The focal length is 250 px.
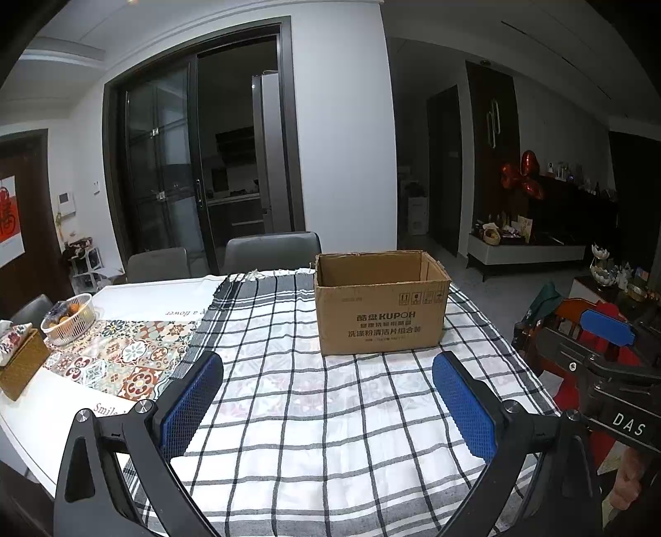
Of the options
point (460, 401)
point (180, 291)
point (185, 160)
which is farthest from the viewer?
point (185, 160)

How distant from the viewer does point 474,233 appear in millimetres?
2296

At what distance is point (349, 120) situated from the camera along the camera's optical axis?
4.240 ft

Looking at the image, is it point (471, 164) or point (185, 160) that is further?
point (471, 164)

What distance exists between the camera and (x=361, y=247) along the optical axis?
1653mm

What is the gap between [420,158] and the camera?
3.37m

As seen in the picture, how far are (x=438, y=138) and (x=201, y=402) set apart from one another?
362.5 cm

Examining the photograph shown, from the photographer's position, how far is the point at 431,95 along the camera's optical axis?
103.63 inches

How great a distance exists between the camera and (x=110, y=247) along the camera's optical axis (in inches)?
60.11

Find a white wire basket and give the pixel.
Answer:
[70,320]

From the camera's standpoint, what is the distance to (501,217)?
219.0 centimetres

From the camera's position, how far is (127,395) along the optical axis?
35.2cm

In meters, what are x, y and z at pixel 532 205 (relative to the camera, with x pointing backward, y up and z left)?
(-2.031, 0.833, -2.264)

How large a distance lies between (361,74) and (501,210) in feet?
6.67

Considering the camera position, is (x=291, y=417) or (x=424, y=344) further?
(x=424, y=344)

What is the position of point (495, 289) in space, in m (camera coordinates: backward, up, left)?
(-2.035, -0.079, -1.596)

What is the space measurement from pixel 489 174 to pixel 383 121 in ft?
5.09

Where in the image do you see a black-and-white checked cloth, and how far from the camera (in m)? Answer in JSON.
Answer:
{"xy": [330, 433], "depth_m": 0.316}

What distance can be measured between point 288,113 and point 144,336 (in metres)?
1.38

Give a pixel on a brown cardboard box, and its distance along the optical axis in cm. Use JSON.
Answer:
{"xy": [381, 305], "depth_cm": 41.4}
